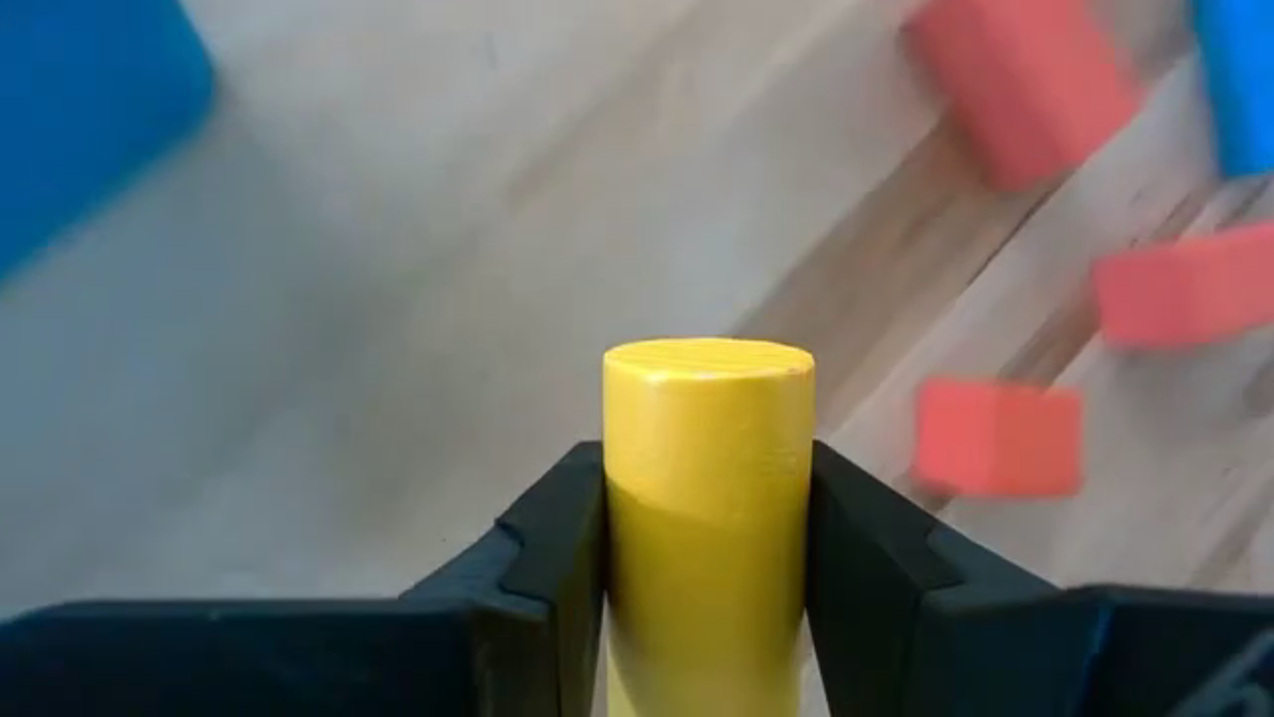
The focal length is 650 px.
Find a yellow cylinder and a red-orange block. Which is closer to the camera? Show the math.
Yellow cylinder: pixel (705, 397), depth ≈ 8.0 cm
Red-orange block: pixel (998, 429), depth ≈ 17.0 cm
Depths: 8.0 < 17.0
Answer: yellow cylinder
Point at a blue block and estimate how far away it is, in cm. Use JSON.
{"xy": [104, 58], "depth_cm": 11.1}
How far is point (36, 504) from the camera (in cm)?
14.8
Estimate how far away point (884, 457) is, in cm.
19.5
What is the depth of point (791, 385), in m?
0.08
